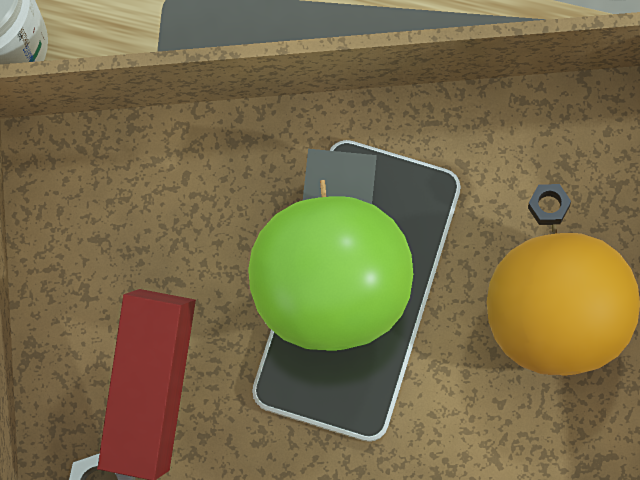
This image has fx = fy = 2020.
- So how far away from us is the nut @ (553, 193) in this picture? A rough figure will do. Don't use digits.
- One hundred six centimetres
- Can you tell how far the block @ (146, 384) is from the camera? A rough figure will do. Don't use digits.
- One hundred three centimetres
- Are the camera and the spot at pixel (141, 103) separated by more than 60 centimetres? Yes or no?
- Yes
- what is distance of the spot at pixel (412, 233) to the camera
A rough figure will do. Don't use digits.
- One hundred ten centimetres
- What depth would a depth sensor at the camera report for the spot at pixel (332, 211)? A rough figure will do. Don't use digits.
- One hundred one centimetres
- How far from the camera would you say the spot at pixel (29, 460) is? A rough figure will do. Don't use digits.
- One hundred eight centimetres
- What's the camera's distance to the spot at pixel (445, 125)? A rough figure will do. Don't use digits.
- One hundred twelve centimetres
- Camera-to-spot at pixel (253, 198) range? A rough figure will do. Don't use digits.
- One hundred eleven centimetres
